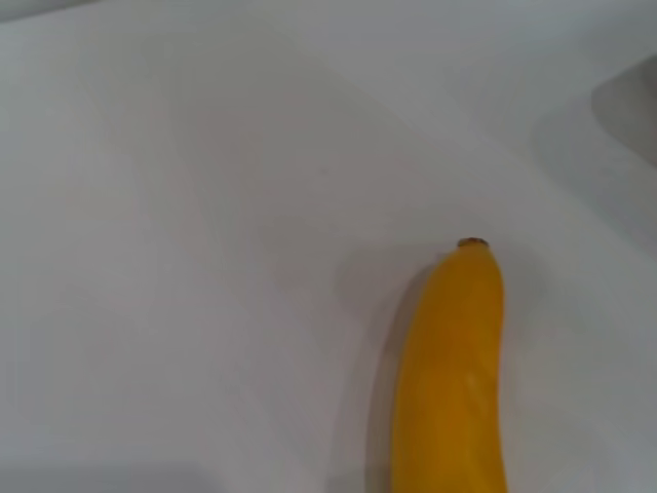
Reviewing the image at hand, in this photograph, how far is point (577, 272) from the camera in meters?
0.339

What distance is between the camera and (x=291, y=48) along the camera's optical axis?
1.360ft

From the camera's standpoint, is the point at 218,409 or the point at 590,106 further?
the point at 590,106

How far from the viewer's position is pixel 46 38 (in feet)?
1.295

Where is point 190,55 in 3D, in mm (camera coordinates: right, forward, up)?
(-83, 399, 123)

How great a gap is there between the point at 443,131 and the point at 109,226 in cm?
20.5

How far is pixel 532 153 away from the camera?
387 mm

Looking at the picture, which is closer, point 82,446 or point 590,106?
point 82,446

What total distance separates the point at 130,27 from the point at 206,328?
0.225 m

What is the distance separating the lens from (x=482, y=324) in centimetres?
26.2

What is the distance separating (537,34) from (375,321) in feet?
0.913

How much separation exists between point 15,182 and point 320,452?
0.209m

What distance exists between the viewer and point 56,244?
1.024 feet

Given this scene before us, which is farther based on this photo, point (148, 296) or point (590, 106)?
point (590, 106)

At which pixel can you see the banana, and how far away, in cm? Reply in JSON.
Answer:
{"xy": [452, 381], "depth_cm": 24.7}

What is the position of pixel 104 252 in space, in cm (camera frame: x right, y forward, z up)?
(-10.8, 31.3, -0.1)

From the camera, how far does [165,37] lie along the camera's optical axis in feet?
1.336

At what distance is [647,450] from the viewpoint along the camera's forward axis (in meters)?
0.285
